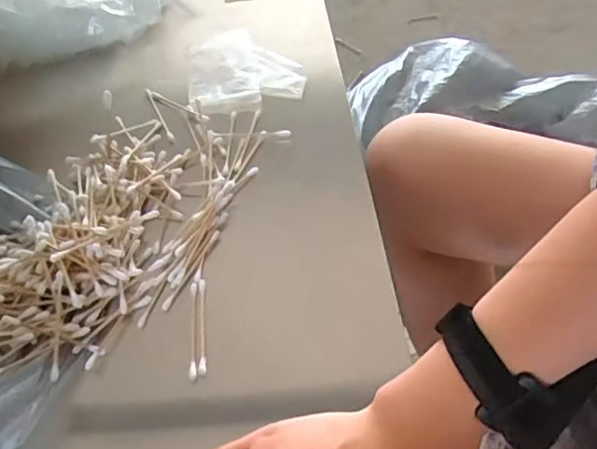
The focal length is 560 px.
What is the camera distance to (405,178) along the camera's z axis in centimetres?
49.2

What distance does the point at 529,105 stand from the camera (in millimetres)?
1068

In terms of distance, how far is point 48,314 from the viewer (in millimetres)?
381

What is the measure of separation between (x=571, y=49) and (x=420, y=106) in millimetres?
733

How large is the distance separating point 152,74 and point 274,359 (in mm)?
465

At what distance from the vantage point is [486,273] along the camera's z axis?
0.529 metres

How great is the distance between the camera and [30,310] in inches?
15.05

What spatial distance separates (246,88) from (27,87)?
0.239 metres

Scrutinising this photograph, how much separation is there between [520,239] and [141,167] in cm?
31.6

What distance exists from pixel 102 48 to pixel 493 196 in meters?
0.402

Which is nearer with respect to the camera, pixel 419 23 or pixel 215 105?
pixel 215 105

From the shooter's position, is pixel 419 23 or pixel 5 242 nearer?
pixel 5 242

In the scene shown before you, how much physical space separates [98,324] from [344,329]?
19.28 inches

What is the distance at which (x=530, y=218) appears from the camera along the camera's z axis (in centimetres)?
46.0

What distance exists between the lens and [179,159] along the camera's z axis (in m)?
0.473

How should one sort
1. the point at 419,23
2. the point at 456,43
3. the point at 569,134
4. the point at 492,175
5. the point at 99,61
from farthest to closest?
the point at 419,23 > the point at 456,43 > the point at 569,134 > the point at 99,61 > the point at 492,175

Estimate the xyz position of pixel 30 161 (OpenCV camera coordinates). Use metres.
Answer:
(-0.309, -0.073, 0.645)

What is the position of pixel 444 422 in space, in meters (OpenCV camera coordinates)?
(0.075, 0.102, 0.289)

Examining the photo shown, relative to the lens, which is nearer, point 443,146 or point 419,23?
point 443,146

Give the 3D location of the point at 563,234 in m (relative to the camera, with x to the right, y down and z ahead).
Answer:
(0.129, 0.005, 0.273)

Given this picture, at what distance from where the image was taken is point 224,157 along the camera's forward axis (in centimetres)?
48.0

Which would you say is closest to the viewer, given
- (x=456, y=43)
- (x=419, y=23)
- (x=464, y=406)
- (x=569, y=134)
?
(x=464, y=406)

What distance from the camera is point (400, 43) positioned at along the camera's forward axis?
133.2 cm
